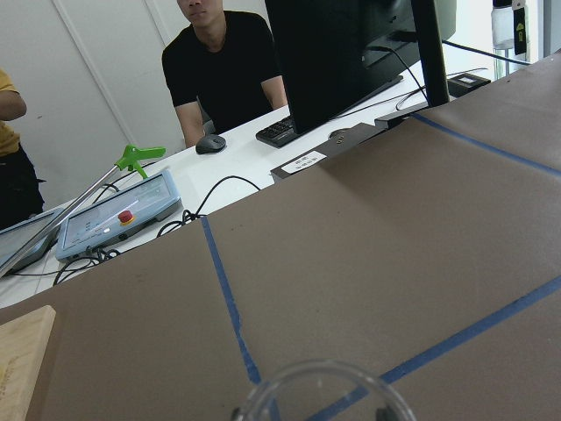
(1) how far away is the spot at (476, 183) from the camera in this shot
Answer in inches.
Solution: 19.7 in.
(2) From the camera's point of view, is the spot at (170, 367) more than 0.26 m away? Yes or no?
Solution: Yes
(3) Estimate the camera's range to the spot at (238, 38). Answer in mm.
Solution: About 1415 mm from the camera.
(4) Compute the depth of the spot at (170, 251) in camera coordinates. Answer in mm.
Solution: The spot at (170, 251) sits about 600 mm away.
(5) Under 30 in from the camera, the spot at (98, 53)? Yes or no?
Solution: No
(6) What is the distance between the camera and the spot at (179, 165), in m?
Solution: The camera is 1.194 m from the spot at (179, 165).
